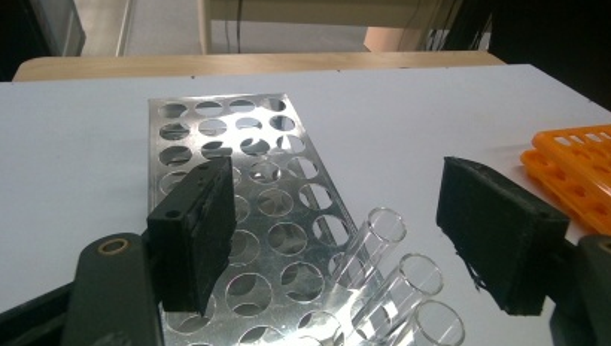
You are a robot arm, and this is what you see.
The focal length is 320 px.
dist the spot at pixel <447, 321> to the spot at pixel <170, 269> in cm? Just the number.
8.3
Tell me which of the spot at pixel <257, 188> and the spot at pixel <447, 321> is more distant from the lens.
spot at pixel <257, 188>
The spot at pixel <336, 216> — depth in cm? Just the number.
17.3
